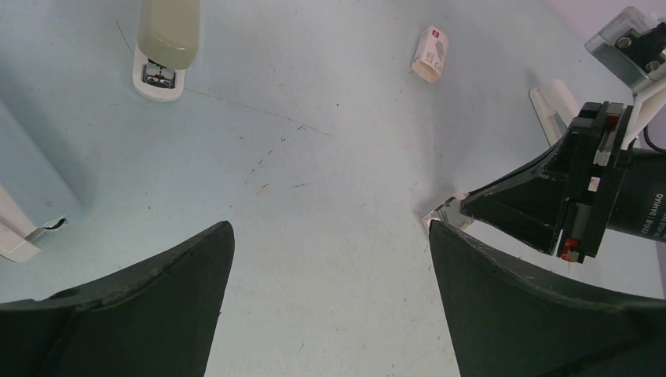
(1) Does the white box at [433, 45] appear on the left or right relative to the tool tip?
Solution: right
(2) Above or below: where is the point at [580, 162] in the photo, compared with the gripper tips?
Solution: above
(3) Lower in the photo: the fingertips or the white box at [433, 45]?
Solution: the fingertips
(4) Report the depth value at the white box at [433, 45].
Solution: 0.357 meters
